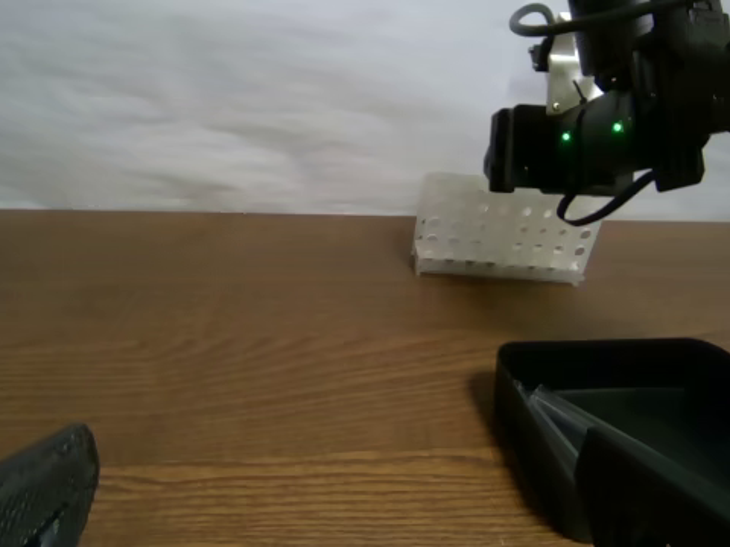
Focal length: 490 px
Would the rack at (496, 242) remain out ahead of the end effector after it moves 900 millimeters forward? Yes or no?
no
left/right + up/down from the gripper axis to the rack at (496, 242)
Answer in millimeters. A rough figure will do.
In the gripper's own frame, pointing the fingers straight at the rack at (496, 242) calls for a shift of 156 millimeters to the right and 121 millimeters down.
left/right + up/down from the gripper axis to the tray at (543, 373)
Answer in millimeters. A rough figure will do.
It's 152 millimeters to the right and 157 millimeters down in the gripper's frame.
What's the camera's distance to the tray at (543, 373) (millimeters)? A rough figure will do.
Approximately 371 millimeters.
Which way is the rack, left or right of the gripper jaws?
Confirmed: right.
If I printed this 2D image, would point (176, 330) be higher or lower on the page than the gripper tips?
In the 2D image, point (176, 330) appears higher than the gripper tips.
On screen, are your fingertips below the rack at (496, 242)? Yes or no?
Yes.
